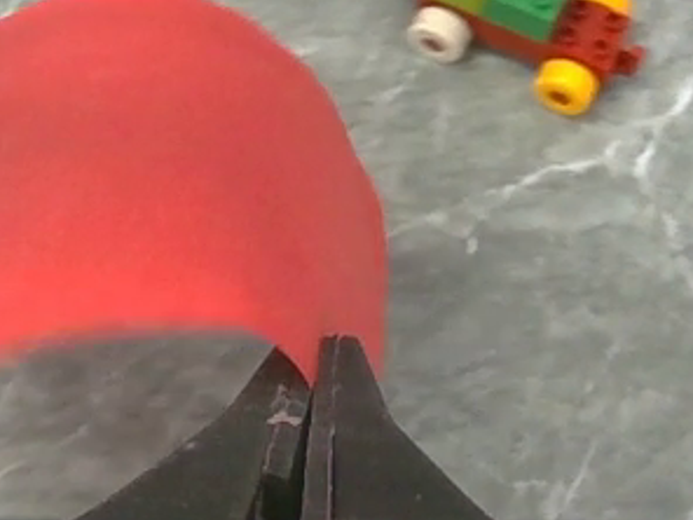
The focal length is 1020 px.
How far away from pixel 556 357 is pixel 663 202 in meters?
0.091

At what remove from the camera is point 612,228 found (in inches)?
18.06

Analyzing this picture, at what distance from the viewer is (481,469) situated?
42.3 cm

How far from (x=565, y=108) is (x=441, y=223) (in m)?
0.079

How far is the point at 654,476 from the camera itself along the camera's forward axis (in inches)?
16.61

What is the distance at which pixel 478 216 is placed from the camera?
18.13 inches

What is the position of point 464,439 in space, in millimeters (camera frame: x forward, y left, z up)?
(427, -50, -75)

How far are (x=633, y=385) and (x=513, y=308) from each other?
2.36 inches

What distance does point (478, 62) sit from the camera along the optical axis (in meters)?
0.488

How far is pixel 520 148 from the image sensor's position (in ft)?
1.549

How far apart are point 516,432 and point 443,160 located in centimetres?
12.8

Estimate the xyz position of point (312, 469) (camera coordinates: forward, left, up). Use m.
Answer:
(0.093, 0.003, -0.019)

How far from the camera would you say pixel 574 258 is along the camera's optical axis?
45.4 centimetres

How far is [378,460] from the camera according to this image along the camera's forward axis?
95 millimetres

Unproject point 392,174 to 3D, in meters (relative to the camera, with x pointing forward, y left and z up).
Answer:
(0.468, -0.021, 0.040)

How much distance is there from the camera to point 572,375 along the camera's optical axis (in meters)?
0.436
